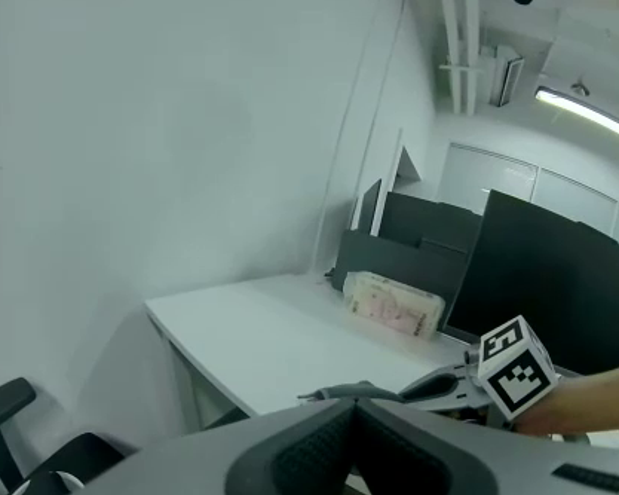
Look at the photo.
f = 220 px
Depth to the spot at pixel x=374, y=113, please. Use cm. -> 129.8 cm
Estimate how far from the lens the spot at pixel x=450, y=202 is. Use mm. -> 2483 mm
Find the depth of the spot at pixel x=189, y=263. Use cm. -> 65.0 cm
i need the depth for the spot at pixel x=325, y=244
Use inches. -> 49.0 in
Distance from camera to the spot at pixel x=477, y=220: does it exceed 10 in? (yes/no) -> Yes
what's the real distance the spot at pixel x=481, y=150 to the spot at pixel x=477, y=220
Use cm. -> 245.6 cm
